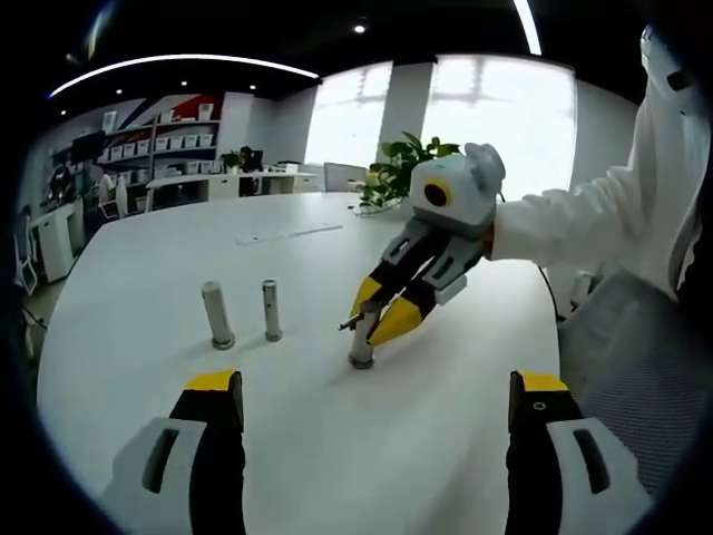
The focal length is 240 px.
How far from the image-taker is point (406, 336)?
10.41 inches

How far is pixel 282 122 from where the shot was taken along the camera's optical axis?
13.682 feet

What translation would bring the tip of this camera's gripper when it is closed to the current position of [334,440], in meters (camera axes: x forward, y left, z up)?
(0.022, 0.031, -0.063)

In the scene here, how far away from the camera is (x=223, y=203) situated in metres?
0.776

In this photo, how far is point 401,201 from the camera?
89.3cm

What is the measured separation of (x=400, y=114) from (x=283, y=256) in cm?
297.7

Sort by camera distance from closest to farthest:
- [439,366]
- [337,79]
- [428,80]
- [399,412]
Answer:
[399,412], [439,366], [428,80], [337,79]

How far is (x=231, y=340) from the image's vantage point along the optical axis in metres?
0.197

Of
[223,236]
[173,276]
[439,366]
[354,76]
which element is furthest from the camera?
[354,76]

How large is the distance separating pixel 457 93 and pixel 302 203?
2.513 meters

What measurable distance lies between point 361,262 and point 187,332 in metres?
0.320

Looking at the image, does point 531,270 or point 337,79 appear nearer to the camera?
point 531,270

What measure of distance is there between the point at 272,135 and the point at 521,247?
5.854 m

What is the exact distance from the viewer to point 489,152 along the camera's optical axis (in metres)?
0.163

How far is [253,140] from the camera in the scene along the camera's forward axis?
423.5 centimetres

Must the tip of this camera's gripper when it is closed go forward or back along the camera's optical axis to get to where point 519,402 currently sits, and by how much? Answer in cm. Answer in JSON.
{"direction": "back", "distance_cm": 4.1}

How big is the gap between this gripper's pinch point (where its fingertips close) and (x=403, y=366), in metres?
0.114

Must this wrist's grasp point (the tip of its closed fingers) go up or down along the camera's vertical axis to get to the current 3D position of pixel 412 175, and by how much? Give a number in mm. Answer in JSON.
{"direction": "up", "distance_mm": 145}

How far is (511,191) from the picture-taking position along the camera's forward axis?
2.064 m

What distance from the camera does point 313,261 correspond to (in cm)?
41.2

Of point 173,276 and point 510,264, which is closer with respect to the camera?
point 173,276

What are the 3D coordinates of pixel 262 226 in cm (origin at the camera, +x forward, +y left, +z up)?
(55.0, 28.1, 11.7)

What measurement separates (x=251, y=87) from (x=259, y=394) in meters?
5.985

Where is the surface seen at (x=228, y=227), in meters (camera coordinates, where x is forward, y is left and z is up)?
(0.512, 0.363, 0.113)

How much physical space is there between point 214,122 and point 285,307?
5.332 metres

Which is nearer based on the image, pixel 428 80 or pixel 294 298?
pixel 294 298

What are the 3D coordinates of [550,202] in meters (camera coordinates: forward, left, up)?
(0.211, -0.210, 0.083)
